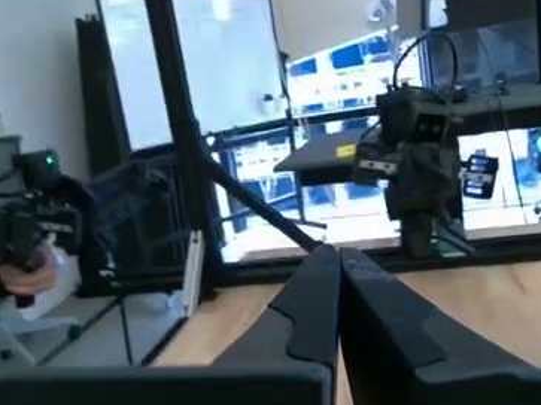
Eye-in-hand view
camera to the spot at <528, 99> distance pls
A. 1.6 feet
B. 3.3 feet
B
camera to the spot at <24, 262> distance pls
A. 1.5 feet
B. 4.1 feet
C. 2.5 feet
C
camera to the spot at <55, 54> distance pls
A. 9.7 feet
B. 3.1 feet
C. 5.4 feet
A
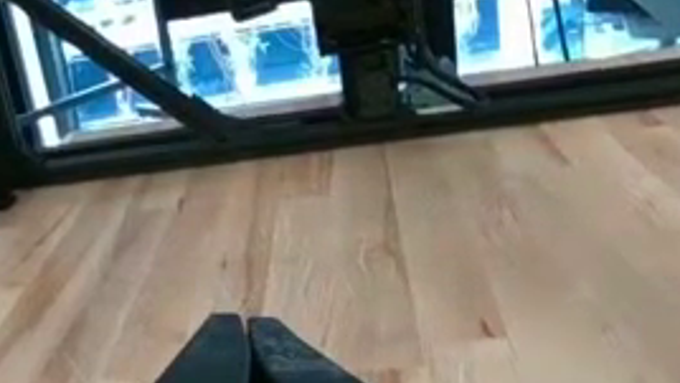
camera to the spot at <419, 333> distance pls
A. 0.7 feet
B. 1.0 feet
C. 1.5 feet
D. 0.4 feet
C
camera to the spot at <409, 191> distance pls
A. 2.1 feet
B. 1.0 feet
A
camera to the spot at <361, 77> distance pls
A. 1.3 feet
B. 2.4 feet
B
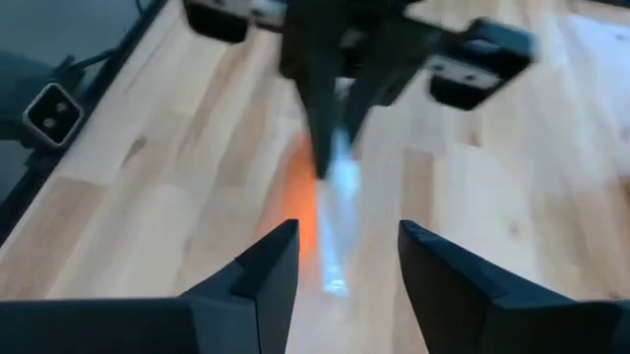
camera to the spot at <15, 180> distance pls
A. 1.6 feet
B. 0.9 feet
B
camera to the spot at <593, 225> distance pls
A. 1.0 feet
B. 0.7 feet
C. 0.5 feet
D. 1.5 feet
A
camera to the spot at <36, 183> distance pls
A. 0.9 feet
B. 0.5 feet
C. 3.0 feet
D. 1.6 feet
A
